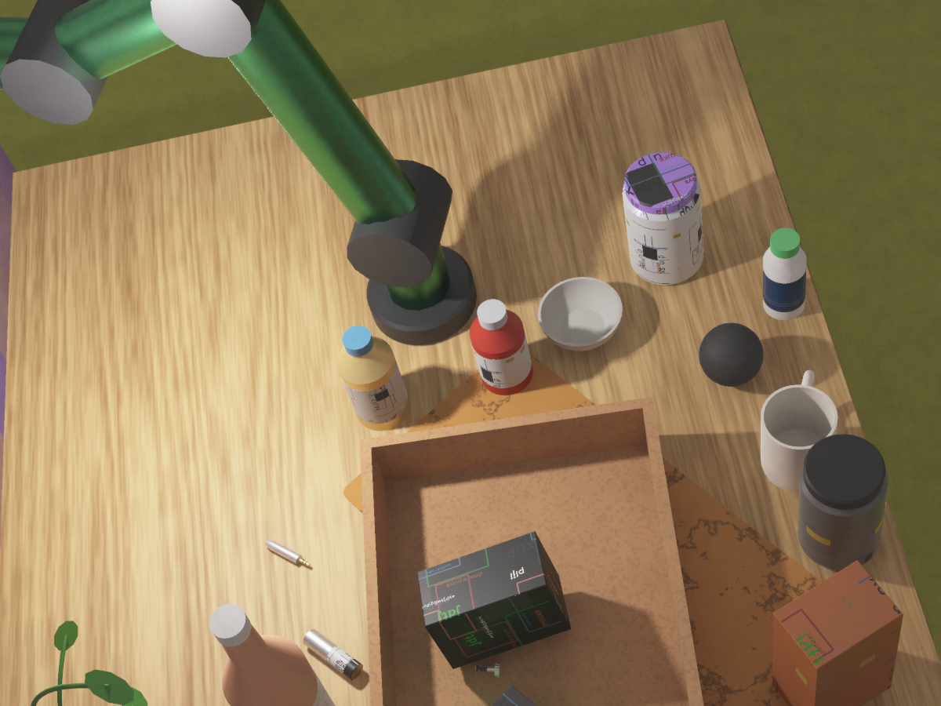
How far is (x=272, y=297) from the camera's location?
1830 millimetres

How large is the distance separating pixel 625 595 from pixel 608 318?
33.0 centimetres

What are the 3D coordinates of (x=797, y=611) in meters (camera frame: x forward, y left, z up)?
(1.345, -0.278, -0.220)

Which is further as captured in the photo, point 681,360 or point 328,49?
point 328,49

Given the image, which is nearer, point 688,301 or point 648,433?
point 648,433

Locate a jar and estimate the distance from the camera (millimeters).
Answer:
(841, 501), 1425 millimeters

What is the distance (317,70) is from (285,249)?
0.41m

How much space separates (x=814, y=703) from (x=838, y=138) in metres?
1.50

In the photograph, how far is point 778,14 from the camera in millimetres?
2862

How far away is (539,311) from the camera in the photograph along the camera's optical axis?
1720 millimetres

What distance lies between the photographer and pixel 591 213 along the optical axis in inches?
71.90

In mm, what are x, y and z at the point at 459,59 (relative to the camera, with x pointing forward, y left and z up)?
(2923, 20, 543)

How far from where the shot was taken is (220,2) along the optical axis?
1368 mm

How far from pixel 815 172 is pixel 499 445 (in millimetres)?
1229

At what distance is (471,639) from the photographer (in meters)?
1.49

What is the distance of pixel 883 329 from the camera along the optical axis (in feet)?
8.07

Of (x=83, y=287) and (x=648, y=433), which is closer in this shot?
(x=648, y=433)

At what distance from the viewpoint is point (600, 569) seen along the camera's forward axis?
1571mm
